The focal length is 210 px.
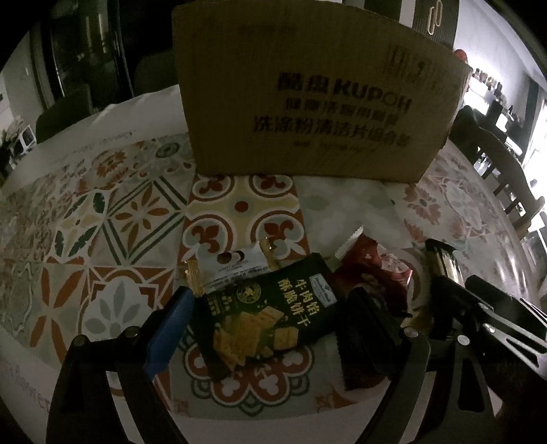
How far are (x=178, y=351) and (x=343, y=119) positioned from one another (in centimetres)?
18.7

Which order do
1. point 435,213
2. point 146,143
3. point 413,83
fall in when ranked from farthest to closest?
1. point 146,143
2. point 435,213
3. point 413,83

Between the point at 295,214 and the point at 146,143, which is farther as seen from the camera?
the point at 146,143

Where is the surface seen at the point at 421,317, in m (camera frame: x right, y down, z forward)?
(0.104, 0.059, 0.110)

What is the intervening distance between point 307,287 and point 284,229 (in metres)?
0.050

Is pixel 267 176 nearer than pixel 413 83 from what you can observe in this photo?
No

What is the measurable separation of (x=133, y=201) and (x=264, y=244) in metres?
0.132

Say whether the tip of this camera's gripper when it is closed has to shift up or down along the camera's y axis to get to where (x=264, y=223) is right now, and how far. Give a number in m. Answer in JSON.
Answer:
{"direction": "up", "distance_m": 0.041}

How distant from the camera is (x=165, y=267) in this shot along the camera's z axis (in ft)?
0.423

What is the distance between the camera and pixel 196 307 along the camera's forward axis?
0.362 ft

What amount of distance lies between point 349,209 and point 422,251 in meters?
0.074

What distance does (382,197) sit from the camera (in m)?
0.173

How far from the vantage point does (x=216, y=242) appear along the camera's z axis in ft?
0.466

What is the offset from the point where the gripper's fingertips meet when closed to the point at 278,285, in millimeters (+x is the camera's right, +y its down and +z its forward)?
(4, -6, -16)

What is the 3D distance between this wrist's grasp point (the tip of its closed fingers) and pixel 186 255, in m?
0.061

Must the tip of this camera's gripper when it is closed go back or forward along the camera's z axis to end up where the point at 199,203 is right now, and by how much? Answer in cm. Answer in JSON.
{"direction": "forward", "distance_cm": 3.2}

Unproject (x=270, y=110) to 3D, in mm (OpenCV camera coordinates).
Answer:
(0, -83, 126)

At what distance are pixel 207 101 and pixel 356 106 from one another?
0.103 metres

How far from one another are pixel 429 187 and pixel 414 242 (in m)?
0.098

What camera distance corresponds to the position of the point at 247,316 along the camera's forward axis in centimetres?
10.4

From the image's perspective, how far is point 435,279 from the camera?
11.6cm

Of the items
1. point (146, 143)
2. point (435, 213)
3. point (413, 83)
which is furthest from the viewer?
point (146, 143)

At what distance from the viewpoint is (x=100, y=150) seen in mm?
229

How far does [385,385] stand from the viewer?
8.7 centimetres

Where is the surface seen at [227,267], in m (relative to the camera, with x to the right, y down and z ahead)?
(-0.027, 0.022, 0.126)

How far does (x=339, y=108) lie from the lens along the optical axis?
123 millimetres
